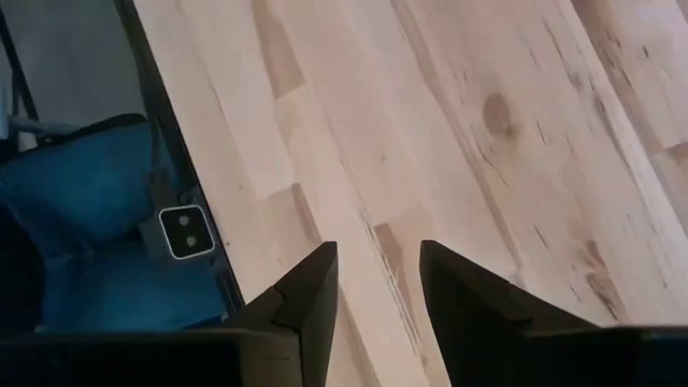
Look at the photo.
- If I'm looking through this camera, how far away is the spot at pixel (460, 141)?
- 24.3 centimetres from the camera.
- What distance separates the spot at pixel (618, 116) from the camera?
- I'd say 21.0 centimetres.
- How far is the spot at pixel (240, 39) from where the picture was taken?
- Its depth is about 29.8 centimetres.
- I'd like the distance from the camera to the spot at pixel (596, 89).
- About 21.4 centimetres.
